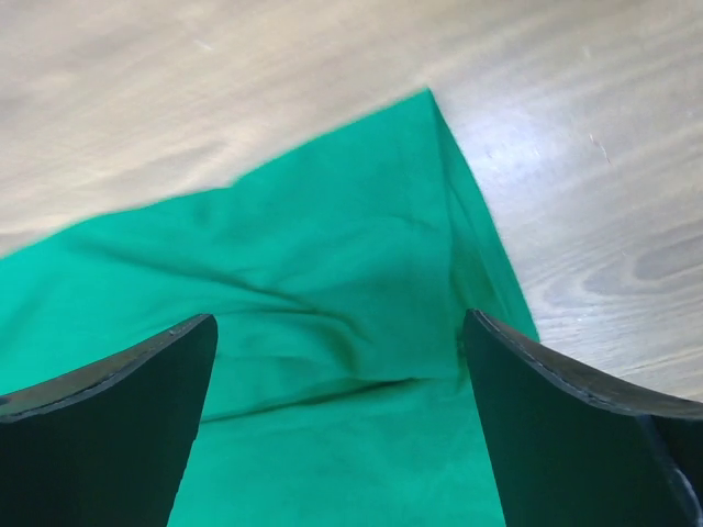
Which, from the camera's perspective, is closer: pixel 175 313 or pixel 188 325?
pixel 188 325

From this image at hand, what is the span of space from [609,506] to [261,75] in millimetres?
235

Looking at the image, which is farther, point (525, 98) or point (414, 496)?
point (414, 496)

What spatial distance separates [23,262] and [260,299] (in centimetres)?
15.8

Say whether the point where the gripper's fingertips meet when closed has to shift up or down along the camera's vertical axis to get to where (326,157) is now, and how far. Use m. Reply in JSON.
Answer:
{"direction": "up", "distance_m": 0.077}

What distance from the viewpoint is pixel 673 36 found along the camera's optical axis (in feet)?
0.649

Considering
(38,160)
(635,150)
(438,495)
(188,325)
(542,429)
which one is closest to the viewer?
(542,429)

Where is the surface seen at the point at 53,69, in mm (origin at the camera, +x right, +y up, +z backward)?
(-178, 117, -255)

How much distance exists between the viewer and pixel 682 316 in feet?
0.677

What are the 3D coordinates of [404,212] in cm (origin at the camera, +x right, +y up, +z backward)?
(2.6, 2.8, -22.5)

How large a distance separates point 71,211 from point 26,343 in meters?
0.090

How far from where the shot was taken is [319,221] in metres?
0.233

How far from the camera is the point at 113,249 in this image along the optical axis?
0.256 m

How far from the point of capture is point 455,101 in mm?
217

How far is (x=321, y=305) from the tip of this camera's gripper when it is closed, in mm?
88

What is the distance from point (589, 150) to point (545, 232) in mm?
44

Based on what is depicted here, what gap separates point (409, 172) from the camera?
0.731 feet

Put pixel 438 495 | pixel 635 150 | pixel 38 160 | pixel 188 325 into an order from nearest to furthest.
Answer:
1. pixel 188 325
2. pixel 635 150
3. pixel 438 495
4. pixel 38 160

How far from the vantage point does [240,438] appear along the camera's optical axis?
0.829 ft

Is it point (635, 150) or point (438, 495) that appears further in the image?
point (438, 495)

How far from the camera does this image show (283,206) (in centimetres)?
23.6

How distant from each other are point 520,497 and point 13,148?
0.323 m

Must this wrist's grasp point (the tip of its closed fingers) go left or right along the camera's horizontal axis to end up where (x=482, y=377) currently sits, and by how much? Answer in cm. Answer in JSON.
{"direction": "right", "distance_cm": 4.3}

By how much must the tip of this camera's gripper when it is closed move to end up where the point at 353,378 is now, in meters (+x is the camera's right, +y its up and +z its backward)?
(0.005, -0.042, -0.088)

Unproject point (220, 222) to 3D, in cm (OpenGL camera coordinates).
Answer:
(-7.5, 2.5, -24.3)

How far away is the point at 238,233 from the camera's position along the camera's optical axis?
24.2 cm

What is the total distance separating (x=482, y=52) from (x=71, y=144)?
238mm
